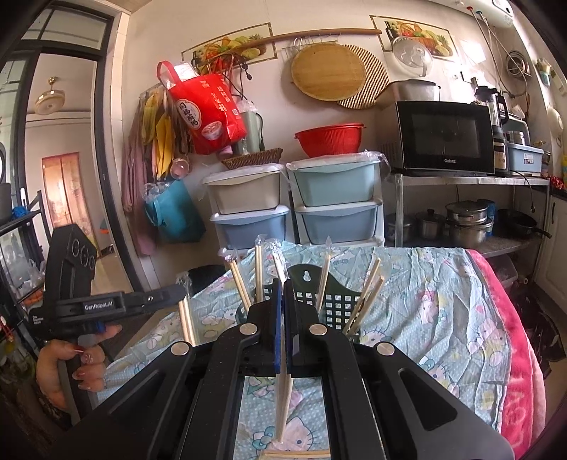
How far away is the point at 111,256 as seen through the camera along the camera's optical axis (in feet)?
10.02

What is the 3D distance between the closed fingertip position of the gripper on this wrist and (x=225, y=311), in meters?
0.40

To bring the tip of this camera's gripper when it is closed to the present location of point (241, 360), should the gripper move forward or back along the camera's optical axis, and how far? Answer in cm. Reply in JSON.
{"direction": "back", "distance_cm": 6.2}

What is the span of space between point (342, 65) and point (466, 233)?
3.243 feet

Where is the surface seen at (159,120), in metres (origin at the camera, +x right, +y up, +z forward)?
(-0.724, 0.665, 1.017)

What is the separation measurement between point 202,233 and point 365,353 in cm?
129.1

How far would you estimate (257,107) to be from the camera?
100.6 cm

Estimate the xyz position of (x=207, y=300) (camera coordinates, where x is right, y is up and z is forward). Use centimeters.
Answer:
(-19.2, -17.7, 52.7)

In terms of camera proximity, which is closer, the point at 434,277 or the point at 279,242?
the point at 434,277

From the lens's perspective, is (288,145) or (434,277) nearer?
(434,277)

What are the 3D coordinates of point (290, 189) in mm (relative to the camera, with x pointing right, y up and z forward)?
(36, 173, 854)

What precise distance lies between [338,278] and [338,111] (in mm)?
846

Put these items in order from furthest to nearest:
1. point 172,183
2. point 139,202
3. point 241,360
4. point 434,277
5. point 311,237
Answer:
1. point 139,202
2. point 172,183
3. point 311,237
4. point 434,277
5. point 241,360

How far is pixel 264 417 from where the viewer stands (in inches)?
8.62

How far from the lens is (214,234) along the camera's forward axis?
1267 mm

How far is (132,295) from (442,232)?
119.9 cm

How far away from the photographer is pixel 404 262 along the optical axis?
21.04 inches

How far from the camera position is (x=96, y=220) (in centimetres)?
297.1

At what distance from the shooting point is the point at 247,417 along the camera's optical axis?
0.722 ft

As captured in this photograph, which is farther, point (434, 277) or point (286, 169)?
point (286, 169)

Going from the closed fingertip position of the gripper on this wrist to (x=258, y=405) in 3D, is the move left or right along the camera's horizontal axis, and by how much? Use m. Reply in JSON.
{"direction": "left", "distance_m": 0.035}

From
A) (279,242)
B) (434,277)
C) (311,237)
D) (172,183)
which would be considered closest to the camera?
(434,277)

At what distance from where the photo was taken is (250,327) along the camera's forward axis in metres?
0.08

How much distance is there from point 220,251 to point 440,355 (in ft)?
2.98

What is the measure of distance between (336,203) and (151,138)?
3.608 feet

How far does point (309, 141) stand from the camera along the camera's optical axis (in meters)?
0.78

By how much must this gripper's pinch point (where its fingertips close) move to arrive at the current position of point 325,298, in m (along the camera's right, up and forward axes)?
(0.063, -0.060, 0.177)
